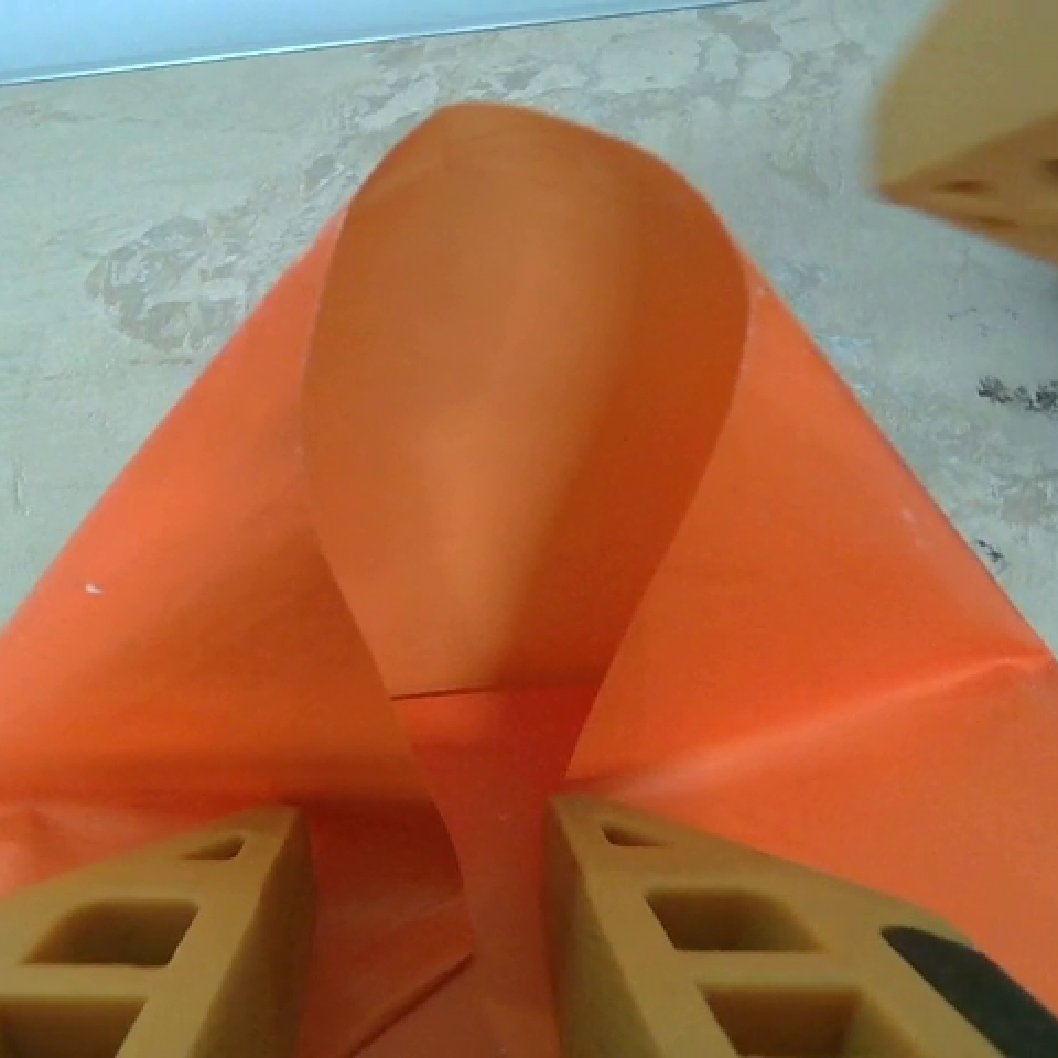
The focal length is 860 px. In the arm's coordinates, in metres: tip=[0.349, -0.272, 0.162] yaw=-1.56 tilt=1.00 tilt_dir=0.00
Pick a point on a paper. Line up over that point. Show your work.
Paper: pixel (157, 640)
Going straight down, the gripper lands at: (419, 836)
Gap right in the image ≈ -0.025 m
Gap up in the image ≈ 0.013 m
Image right, in the arm's axes = (cos(yaw), sin(yaw)) = (cos(-1.56), sin(-1.56)) = (0.011, -1.000)
Image up, in the arm's axes = (-sin(yaw), cos(yaw)) = (1.000, 0.011)
Move = gap right × image right + gap up × image up = -0.025 × (0.011, -1.000) + 0.013 × (1.000, 0.011) = (0.013, 0.025) m
New position = tip + move = (0.349, -0.272) + (0.013, 0.025) = (0.362, -0.247) m
Distance to move = √(0.013² + 0.025²) = 0.028 m
Lined up before moving (within 0.02 m)? 0.028 ≥ 0.02, so no
